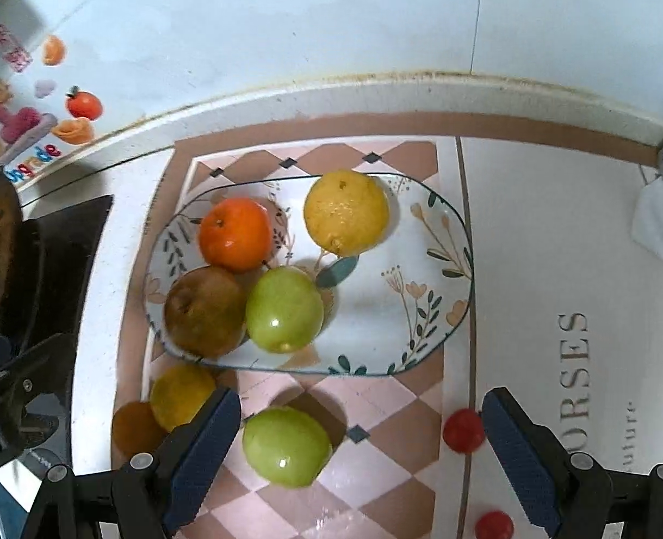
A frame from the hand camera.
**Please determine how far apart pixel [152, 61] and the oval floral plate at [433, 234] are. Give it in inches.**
13 inches

